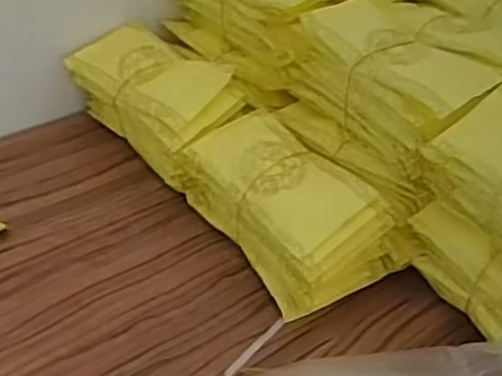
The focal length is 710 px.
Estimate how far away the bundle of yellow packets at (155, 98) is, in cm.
70.5
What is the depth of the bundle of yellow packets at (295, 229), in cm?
62.2
